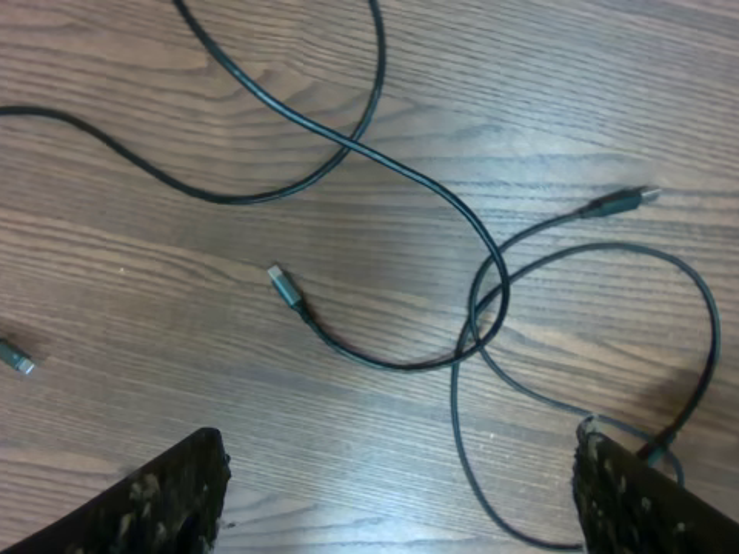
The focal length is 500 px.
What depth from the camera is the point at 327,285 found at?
333mm

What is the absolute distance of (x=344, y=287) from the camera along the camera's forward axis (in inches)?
13.08

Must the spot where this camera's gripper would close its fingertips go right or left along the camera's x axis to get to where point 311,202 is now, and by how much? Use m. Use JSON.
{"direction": "left", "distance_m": 0.042}

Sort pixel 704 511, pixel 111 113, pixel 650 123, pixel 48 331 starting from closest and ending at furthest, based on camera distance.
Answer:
pixel 704 511 → pixel 650 123 → pixel 111 113 → pixel 48 331

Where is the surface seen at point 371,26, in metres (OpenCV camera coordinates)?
(0.002, -0.153, 0.305)

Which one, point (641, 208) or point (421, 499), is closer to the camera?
point (641, 208)

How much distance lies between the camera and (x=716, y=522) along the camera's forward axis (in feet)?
0.190

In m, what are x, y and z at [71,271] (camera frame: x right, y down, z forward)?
(-0.196, -0.004, 0.342)

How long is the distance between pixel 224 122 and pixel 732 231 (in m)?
0.335

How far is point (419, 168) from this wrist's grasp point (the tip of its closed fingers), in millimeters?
246

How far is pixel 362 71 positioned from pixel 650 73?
17.9 centimetres

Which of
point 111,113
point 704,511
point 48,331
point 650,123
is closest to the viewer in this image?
point 704,511

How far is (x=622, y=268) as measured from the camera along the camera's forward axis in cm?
31.8

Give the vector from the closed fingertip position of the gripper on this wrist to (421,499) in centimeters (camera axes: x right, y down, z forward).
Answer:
(3.2, 12.5, 26.0)

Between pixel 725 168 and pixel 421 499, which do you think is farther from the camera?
pixel 421 499

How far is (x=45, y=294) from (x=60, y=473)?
0.426 feet

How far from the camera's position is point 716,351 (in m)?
0.321

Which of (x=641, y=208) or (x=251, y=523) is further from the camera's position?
(x=251, y=523)

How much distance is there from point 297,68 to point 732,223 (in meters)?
0.296

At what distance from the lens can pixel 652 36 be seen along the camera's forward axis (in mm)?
294

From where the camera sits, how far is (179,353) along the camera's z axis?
347mm

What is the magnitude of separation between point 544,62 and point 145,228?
10.80 inches

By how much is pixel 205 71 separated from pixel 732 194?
343mm

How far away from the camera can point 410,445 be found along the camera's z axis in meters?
0.348

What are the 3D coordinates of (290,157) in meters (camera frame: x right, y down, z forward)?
(-0.049, -0.075, 0.321)

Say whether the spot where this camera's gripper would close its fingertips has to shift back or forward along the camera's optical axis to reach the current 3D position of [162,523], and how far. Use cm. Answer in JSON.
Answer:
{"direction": "back", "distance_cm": 1.8}

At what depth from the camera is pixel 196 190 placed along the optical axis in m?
0.327
